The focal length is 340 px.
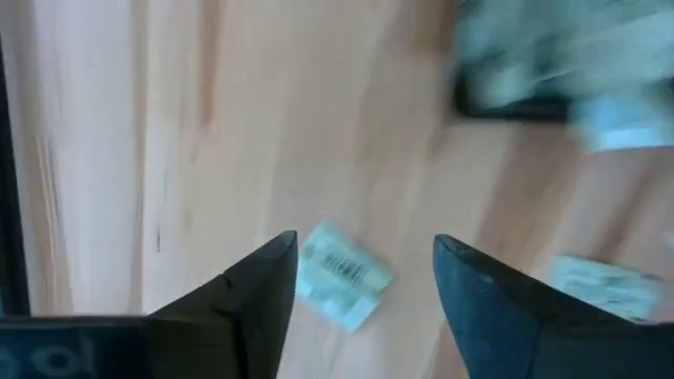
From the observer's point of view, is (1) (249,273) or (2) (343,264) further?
(2) (343,264)

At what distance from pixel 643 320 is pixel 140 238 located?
347 millimetres

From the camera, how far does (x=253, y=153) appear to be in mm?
218

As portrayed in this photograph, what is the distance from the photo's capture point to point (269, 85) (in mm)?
205

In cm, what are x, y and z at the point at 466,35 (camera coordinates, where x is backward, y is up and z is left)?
(-14.9, 6.9, -5.5)

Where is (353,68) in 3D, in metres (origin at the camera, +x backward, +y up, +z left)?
(-0.197, 0.071, -0.008)

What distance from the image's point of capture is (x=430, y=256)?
0.737 feet

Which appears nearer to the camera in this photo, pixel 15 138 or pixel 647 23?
pixel 647 23

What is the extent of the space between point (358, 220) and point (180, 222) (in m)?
0.12

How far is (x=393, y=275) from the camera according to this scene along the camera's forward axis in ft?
0.76

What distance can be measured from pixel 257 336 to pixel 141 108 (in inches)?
7.78

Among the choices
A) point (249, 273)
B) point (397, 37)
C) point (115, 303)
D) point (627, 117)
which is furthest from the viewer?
point (115, 303)

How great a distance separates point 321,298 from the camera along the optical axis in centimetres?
23.5

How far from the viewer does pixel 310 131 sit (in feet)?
0.69

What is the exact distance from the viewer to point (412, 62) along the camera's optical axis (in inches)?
7.58

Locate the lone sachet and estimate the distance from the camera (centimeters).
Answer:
(339, 276), 22.9 centimeters

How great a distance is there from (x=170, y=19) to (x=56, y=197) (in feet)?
0.51

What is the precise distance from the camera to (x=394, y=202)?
0.22 meters
